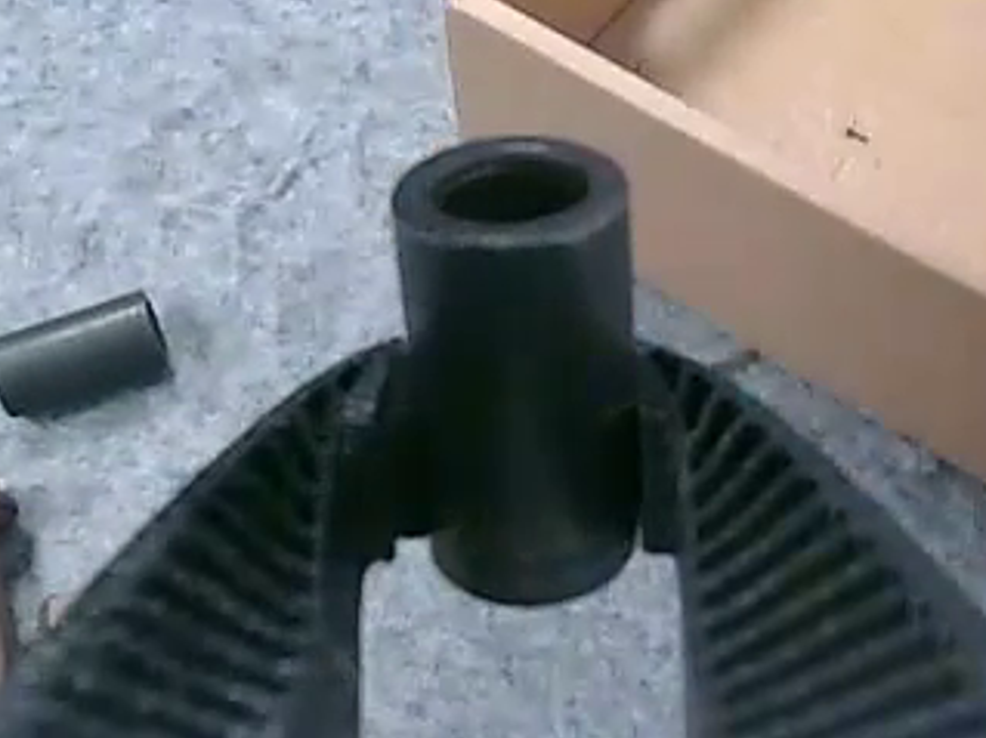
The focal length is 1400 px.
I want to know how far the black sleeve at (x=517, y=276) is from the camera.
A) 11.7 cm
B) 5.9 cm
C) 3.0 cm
A) 11.7 cm
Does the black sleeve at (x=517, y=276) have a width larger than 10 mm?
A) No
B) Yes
B) Yes
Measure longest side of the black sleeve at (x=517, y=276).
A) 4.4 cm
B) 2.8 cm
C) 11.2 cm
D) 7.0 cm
A) 4.4 cm
